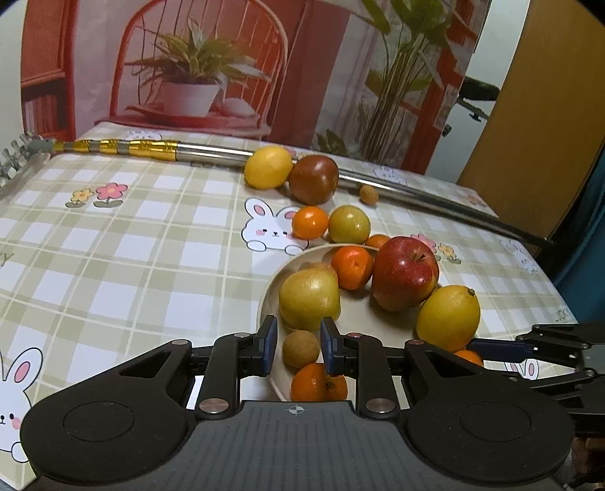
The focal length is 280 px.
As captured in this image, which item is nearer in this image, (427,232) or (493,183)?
(427,232)

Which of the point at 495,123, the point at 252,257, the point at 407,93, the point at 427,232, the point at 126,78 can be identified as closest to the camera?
the point at 252,257

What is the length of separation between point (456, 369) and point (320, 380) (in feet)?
0.27

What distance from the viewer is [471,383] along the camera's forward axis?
6.1 cm

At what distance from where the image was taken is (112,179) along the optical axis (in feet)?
0.96

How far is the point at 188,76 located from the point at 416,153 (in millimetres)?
667

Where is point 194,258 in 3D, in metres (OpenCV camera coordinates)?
(-0.090, 0.003, 0.238)

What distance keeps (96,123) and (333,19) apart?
636 millimetres

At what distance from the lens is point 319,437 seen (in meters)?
0.05

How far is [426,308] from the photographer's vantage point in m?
0.20

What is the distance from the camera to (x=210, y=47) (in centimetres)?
48.2

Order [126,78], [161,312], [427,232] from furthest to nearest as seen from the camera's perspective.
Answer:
1. [126,78]
2. [427,232]
3. [161,312]

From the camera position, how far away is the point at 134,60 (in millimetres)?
451

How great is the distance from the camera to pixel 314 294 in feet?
0.59

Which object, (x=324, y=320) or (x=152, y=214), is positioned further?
(x=152, y=214)

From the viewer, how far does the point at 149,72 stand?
0.49 metres

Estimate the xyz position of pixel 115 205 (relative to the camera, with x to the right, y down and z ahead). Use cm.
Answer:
(-20.1, -5.5, 26.2)

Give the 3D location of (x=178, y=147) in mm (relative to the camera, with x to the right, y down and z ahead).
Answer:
(-164, -150, 348)

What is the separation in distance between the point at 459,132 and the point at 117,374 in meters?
1.23

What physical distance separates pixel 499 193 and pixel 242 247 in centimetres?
66.9

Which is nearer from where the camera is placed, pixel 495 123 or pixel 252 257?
pixel 252 257

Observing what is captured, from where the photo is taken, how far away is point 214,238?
0.26 meters

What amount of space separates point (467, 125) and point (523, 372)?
1.02m
